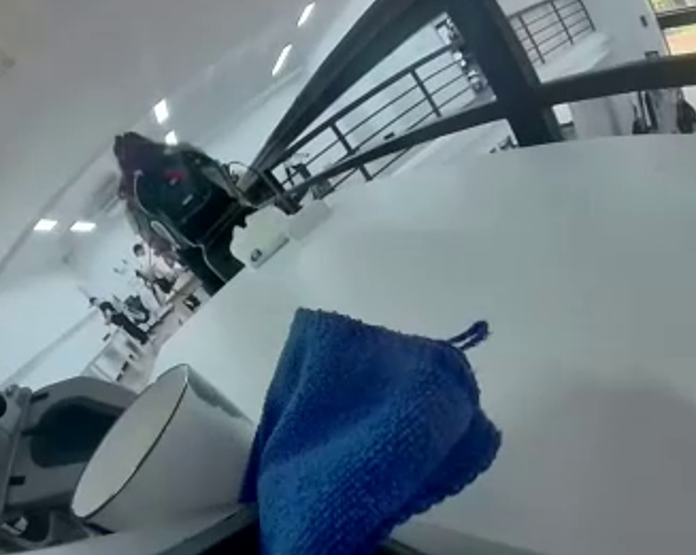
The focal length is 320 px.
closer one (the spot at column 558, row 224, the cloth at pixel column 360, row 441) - The cloth at pixel column 360, row 441
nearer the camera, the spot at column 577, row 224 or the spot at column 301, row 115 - The spot at column 577, row 224
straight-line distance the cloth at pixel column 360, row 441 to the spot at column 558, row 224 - 0.224 metres
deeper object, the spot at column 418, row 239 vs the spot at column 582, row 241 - The spot at column 418, row 239
